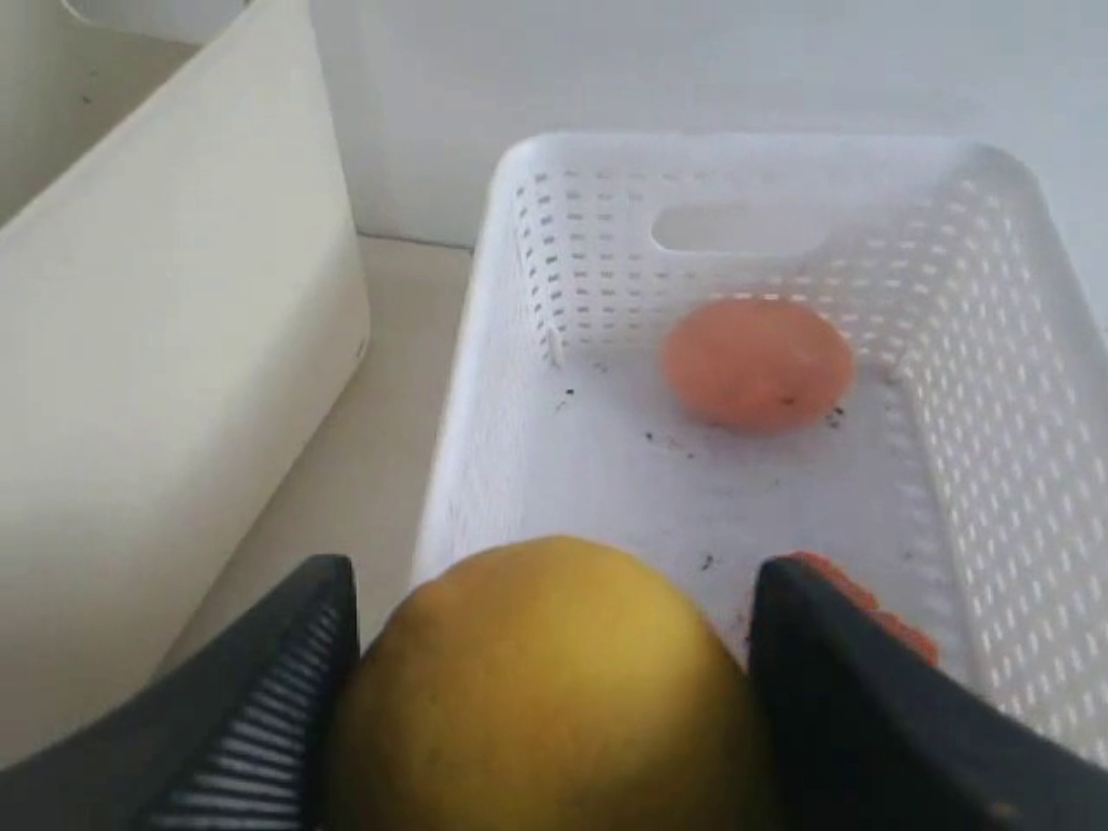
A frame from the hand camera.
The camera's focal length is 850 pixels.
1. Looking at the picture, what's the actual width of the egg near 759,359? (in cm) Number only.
6.1
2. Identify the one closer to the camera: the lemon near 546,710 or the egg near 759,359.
lemon
